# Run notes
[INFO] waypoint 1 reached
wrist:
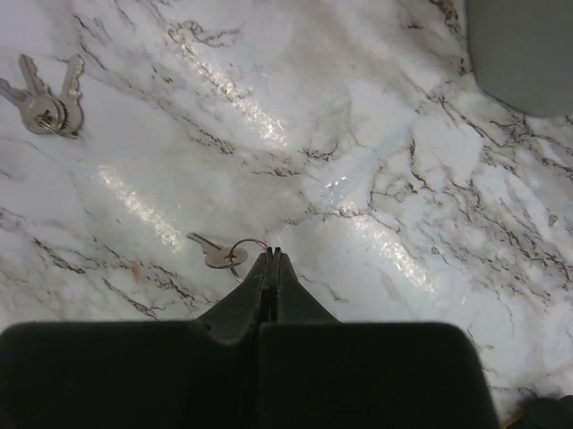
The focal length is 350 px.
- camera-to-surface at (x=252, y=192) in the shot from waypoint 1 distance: 7 inches
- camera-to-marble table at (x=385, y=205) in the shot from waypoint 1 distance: 7 inches
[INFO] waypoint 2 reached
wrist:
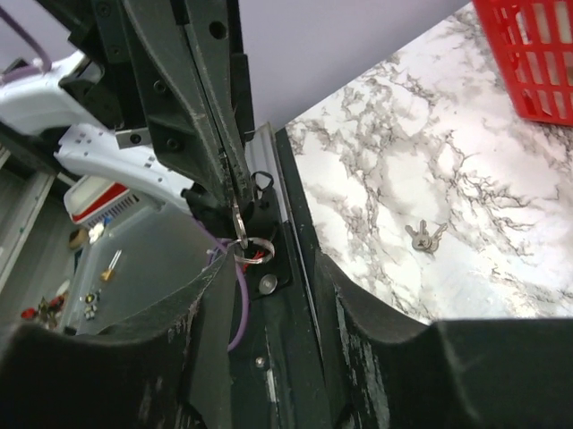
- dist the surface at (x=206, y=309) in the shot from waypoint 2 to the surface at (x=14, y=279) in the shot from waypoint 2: 108 inches
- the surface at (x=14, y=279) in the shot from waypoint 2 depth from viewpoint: 87 inches
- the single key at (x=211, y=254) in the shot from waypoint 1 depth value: 7 inches
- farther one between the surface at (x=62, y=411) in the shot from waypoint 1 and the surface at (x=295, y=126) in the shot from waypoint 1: the surface at (x=295, y=126) in the shot from waypoint 1
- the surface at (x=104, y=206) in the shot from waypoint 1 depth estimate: 7 inches
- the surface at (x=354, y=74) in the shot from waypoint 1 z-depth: 7 inches
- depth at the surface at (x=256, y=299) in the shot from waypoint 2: 19 inches
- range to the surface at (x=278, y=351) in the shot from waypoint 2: 16 inches
